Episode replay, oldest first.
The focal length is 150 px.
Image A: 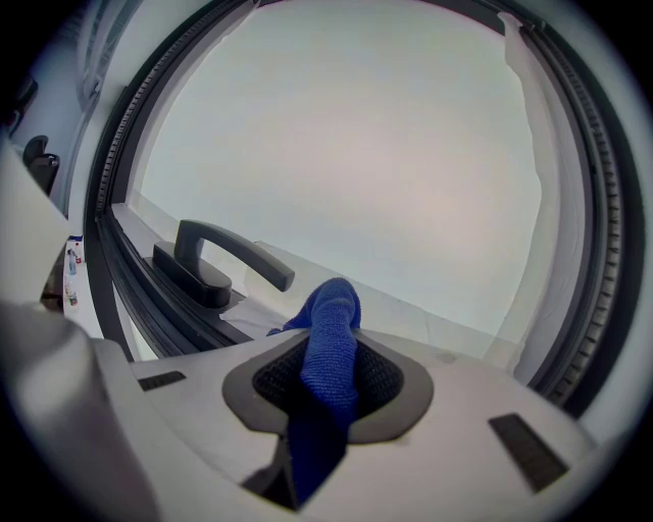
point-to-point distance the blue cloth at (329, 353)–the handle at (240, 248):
0.089 metres.
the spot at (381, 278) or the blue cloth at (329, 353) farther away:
The spot at (381, 278).
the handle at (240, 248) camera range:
0.100 metres.
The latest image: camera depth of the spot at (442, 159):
0.100 metres.
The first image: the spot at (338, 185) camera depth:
0.118 metres.
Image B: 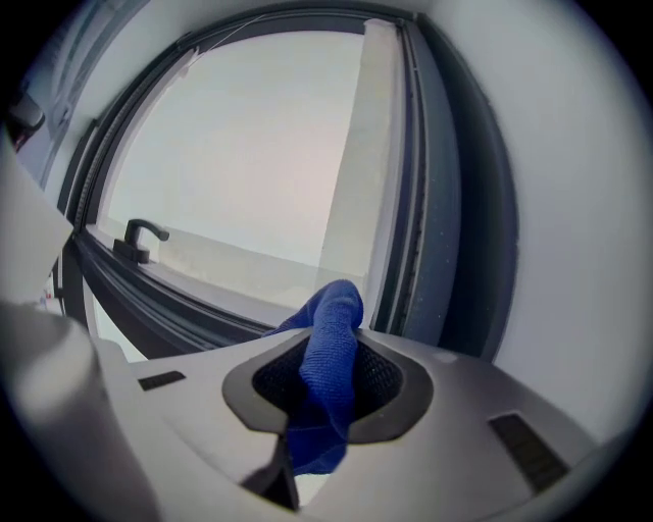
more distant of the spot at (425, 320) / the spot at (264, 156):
The spot at (264, 156).
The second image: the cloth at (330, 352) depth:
0.076 metres.
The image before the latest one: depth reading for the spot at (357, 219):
0.118 metres.
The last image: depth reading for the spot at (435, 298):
0.085 metres.
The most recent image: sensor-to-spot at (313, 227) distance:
0.175 metres.
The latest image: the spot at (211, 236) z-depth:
0.174 metres.
